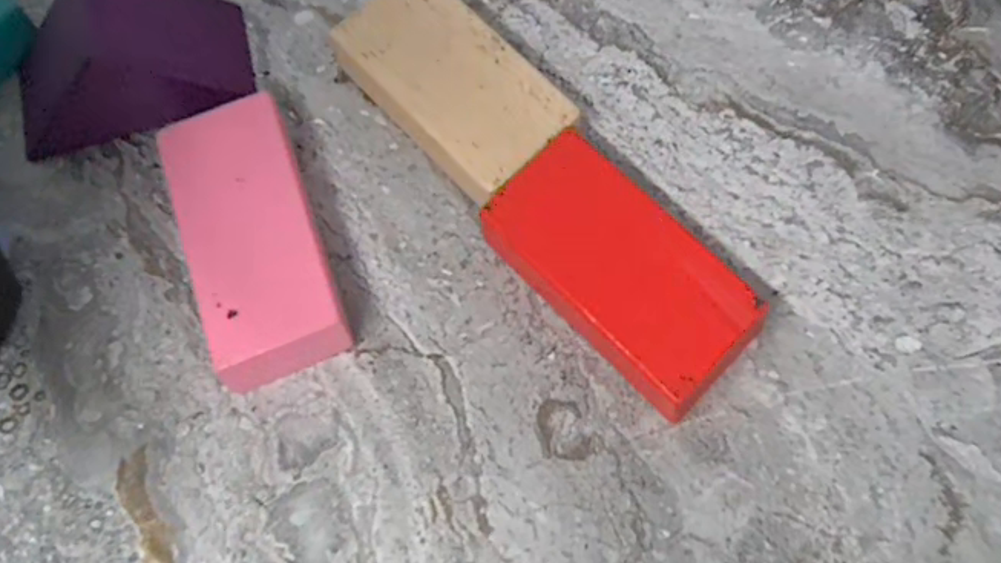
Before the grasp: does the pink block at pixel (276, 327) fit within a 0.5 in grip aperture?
Nope
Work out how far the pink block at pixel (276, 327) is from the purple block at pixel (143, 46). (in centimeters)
7.3 cm
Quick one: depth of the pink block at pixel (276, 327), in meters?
0.218 m
